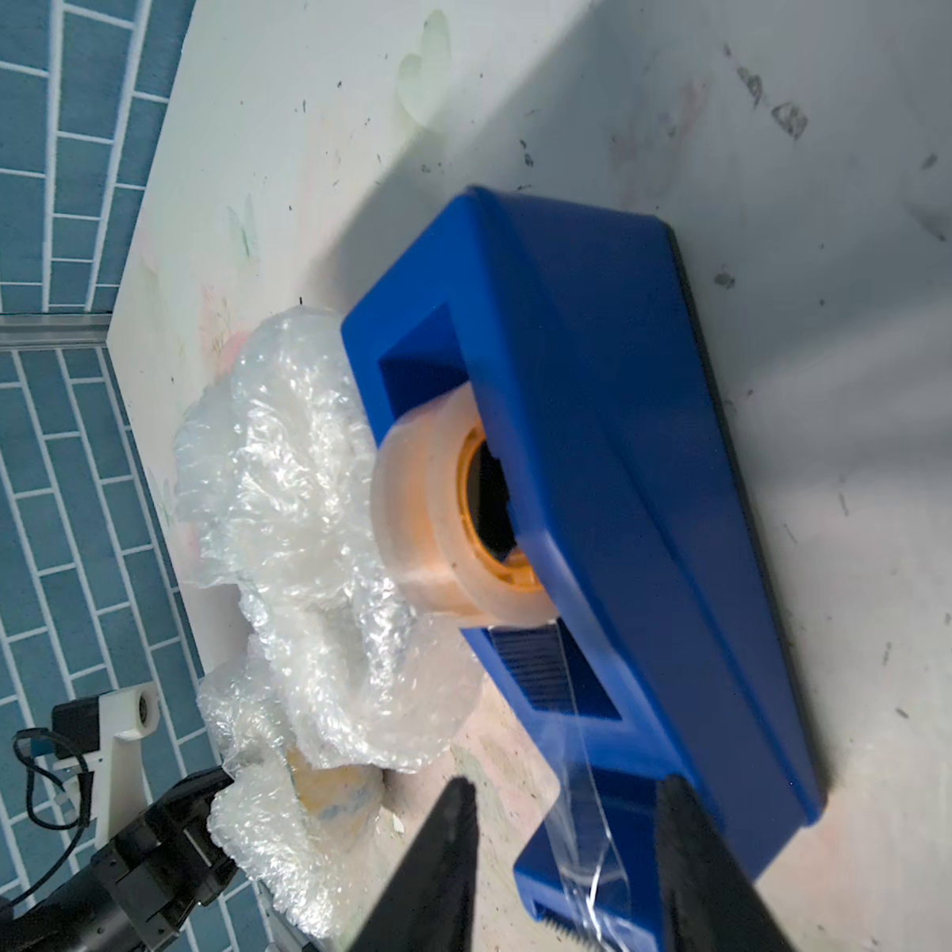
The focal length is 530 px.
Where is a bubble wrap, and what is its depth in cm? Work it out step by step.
Location: (373, 676)
Edges: (232, 372), (393, 768)
Apparent span = sqrt((393 - 232)^2 + (768 - 372)^2) = 427 px
Real span: about 13.5 cm
Depth = focal length * real span / apparent span = 530 * 13.5 / 427 = 16.8 cm
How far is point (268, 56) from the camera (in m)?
0.269
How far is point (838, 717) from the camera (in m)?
0.138
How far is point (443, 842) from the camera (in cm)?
7.7
